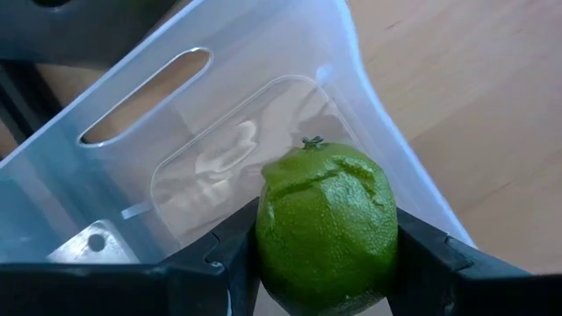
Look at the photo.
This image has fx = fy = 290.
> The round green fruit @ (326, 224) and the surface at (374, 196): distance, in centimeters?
1.6 cm.
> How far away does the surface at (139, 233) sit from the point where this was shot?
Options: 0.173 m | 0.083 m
0.173 m
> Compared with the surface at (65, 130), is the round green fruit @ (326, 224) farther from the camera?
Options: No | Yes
No
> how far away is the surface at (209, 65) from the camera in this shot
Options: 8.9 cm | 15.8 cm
15.8 cm
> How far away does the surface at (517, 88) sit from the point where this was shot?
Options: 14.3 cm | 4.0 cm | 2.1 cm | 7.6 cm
14.3 cm
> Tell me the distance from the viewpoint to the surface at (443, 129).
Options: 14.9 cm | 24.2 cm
14.9 cm
